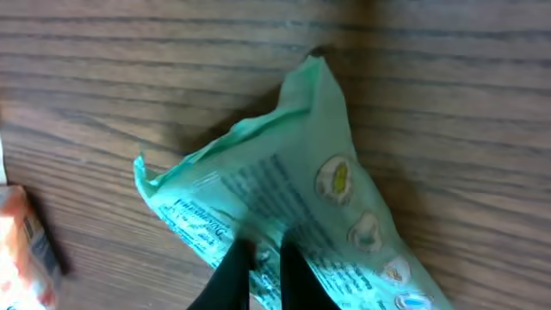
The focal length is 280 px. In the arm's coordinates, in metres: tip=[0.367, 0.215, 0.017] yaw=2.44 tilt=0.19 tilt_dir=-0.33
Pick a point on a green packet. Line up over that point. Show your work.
Green packet: pixel (276, 182)
Going straight down, the gripper lands at: (283, 211)
Offset right in the picture ≈ 0.001 m
Offset up in the picture ≈ 0.030 m
Picture right, in the arm's axes = (cos(yaw), sin(yaw)) = (cos(2.44), sin(2.44)) = (-0.764, 0.645)
Picture up, in the arm's axes = (-sin(yaw), cos(yaw)) = (-0.645, -0.764)
Move = offset right × picture right + offset up × picture up = 0.001 × (-0.764, 0.645) + 0.030 × (-0.645, -0.764) = (-0.020, -0.022) m
Goal = tip + move = (0.367, 0.215) + (-0.020, -0.022) = (0.347, 0.193) m
Distance to move = √((-0.020)² + (-0.022)²) = 0.030 m
Lined up to begin with (within 0.02 m)? 0.030 ≥ 0.02, so no
